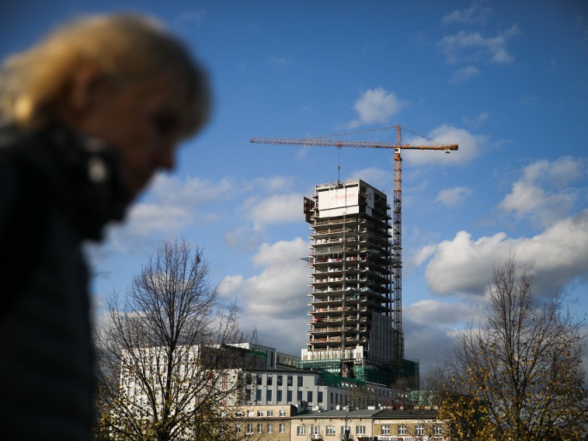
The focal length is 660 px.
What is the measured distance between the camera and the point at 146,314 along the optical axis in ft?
85.6

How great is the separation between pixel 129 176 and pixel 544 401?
80.3ft

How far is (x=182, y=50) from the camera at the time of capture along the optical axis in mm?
1684

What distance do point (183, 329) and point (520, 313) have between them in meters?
13.5

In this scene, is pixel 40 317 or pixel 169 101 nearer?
pixel 40 317

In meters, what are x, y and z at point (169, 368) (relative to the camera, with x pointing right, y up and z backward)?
(-4.55, -5.42, -24.28)

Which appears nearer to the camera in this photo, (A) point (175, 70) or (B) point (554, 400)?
(A) point (175, 70)

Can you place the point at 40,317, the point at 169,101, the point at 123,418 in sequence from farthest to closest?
the point at 123,418 → the point at 169,101 → the point at 40,317

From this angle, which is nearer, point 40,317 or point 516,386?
point 40,317

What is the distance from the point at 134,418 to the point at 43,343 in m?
23.3

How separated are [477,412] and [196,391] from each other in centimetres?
1126

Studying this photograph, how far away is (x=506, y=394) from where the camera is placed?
24380 millimetres

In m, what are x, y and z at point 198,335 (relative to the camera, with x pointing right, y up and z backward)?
(-3.77, -4.52, -26.14)

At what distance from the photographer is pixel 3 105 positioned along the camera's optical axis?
1.43 meters

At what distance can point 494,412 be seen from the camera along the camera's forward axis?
949 inches

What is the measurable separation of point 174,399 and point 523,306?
1436 centimetres

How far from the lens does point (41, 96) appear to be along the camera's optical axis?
1.44m

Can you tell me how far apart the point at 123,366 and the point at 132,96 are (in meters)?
24.6

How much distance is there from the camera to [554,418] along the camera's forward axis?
22.9m

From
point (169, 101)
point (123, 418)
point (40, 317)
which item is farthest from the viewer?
point (123, 418)

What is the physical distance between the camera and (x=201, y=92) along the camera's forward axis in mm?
1781

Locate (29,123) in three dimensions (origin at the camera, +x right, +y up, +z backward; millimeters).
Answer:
(-550, 202, -1383)

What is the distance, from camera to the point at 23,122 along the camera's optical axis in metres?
1.38
